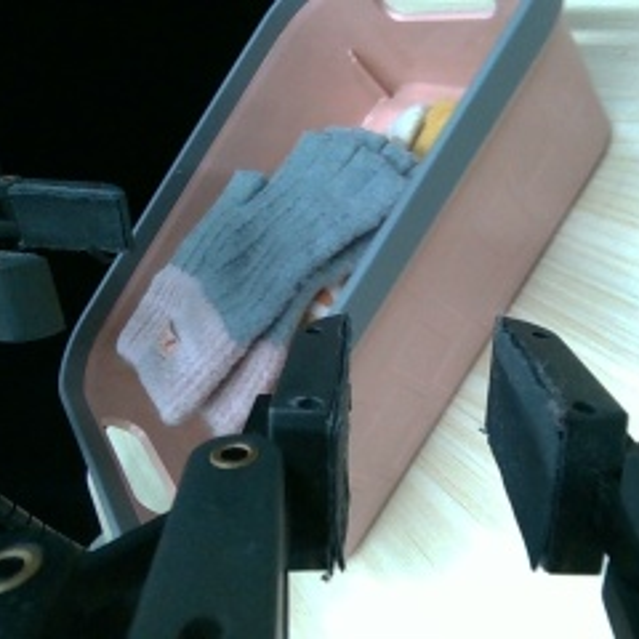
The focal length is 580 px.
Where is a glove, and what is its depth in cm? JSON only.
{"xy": [267, 251], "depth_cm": 26.1}
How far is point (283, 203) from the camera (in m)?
0.275
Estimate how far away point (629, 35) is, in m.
0.268
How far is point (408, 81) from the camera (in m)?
0.353
